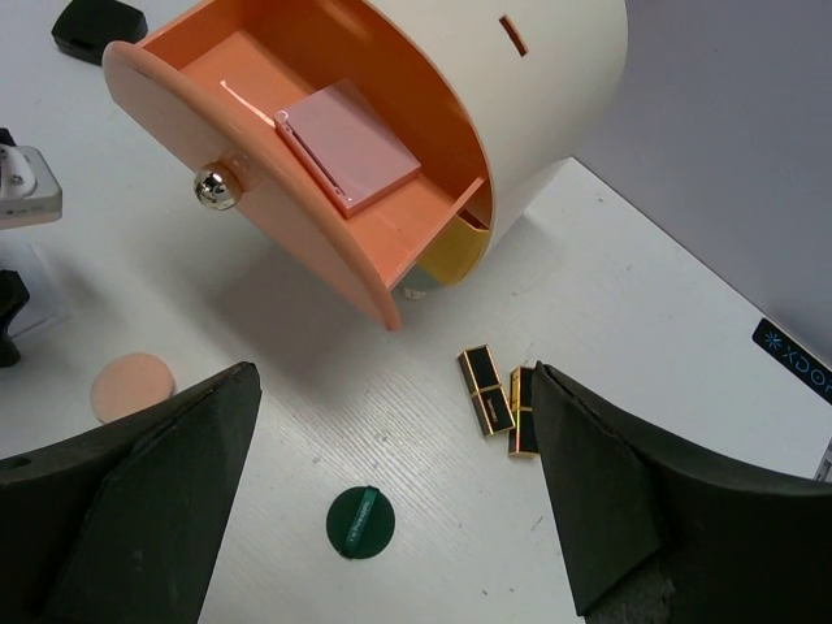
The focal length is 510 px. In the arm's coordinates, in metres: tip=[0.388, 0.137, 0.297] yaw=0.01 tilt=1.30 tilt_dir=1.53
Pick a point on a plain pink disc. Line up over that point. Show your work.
Plain pink disc: pixel (137, 380)
Spot straight below the gripper: (343, 476)
Gap right in the image ≈ -0.164 m
Gap up in the image ≈ 0.066 m
Image right, in the arm's axes = (cos(yaw), sin(yaw)) = (cos(0.01), sin(0.01)) = (1.000, 0.010)
Image up, in the arm's axes = (-sin(yaw), cos(yaw)) = (-0.010, 1.000)
Move = gap right × image right + gap up × image up = -0.164 × (1.000, 0.010) + 0.066 × (-0.010, 1.000) = (-0.165, 0.064) m
Target = tip + move = (0.388, 0.137) + (-0.165, 0.064) = (0.223, 0.201) m
Length of the move = √((-0.165)² + 0.064²) = 0.177 m
Lined up already (within 0.02 m)? 0.177 ≥ 0.02, so no
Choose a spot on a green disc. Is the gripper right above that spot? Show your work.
Green disc: pixel (359, 519)
Spot straight below the gripper: (343, 476)
Gap right in the image ≈ 0.013 m
Gap up in the image ≈ -0.031 m
Image right, in the arm's axes = (cos(yaw), sin(yaw)) = (cos(0.01), sin(0.01)) = (1.000, 0.010)
Image up, in the arm's axes = (-sin(yaw), cos(yaw)) = (-0.010, 1.000)
Move = gap right × image right + gap up × image up = 0.013 × (1.000, 0.010) + (-0.031) × (-0.010, 1.000) = (0.013, -0.031) m
Target = tip + move = (0.388, 0.137) + (0.013, -0.031) = (0.401, 0.106) m
Length of the move = √(0.013² + (-0.031)²) = 0.034 m
Lined up (within 0.02 m)? 0.034 ≥ 0.02, so no
